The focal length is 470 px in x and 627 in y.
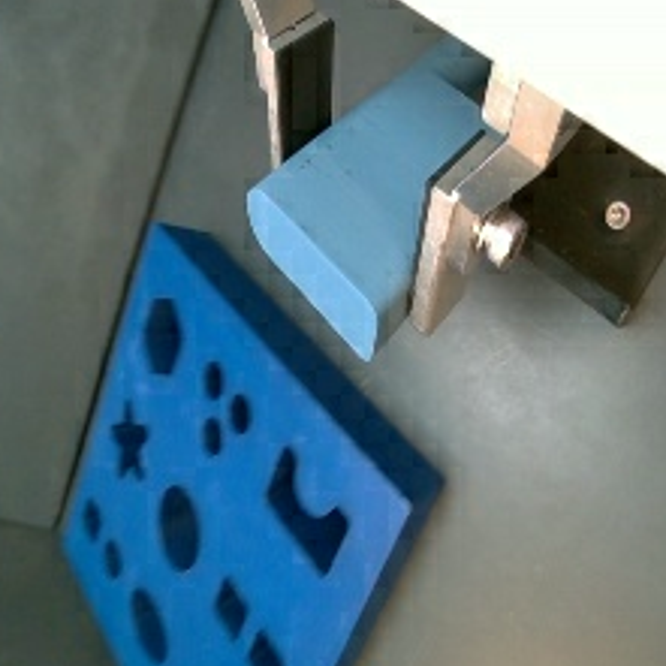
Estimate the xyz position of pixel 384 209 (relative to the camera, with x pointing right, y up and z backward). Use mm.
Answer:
(15, 28, -142)

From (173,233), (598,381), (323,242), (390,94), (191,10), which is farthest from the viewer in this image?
(191,10)

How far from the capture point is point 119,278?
0.414 m

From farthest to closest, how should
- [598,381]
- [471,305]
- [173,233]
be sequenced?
[173,233]
[471,305]
[598,381]

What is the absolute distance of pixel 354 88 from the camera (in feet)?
0.979

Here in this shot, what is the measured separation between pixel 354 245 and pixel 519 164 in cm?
4.8

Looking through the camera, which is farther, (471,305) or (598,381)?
(471,305)

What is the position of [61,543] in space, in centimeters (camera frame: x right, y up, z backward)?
(-27.8, -16.2, -48.1)

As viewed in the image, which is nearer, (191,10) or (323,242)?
(323,242)

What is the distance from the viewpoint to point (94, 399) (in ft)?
1.487

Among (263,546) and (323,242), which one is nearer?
(323,242)

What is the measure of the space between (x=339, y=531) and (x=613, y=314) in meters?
0.177

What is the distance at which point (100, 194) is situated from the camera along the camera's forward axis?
0.388 metres

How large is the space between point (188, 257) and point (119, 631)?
21.8 centimetres

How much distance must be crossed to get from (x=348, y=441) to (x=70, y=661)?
1.143ft

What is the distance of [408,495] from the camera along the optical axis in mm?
231

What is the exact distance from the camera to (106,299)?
0.419 m

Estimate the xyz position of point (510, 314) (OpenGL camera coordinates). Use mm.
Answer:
(93, 7, -248)

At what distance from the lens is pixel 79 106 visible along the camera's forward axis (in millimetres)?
363

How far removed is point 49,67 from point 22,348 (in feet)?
0.610

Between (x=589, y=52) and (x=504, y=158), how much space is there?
0.044 meters

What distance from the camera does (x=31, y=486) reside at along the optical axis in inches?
18.39

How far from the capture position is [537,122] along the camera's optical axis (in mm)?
97
